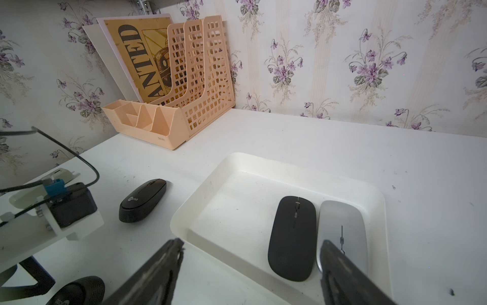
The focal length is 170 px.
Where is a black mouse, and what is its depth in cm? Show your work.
Position in the image: (291, 253)
Edge pixels: (271, 235), (316, 242)
Apparent span = sqrt((316 - 271)^2 + (242 - 235)^2) = 46 px
Physical span ≈ 5.9 cm
Depth = focal length * physical span / apparent span = 170 * 5.9 / 46 = 21.8 cm
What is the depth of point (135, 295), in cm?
6.1
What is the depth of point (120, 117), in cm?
57.3
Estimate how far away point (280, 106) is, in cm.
62.0
